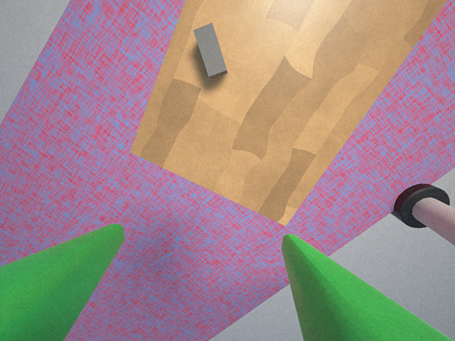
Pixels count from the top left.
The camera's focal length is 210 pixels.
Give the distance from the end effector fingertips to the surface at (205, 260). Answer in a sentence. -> The surface at (205, 260) is located 43.0 cm from the end effector's fingertips.
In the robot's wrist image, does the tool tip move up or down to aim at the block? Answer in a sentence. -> To line up on the block, the camera view shows the gripper should go up.
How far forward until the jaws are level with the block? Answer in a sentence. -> In the pointing direction, the distance still to close between the jaws and the block is 26.8 cm.
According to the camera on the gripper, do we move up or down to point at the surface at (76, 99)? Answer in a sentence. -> In the wrist camera image, pointing straight at the surface at (76, 99) requires the gripper to move up.
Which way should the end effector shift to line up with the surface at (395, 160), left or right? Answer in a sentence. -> For alignment with the surface at (395, 160), the direction of travel is right.
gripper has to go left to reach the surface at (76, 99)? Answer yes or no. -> Yes.
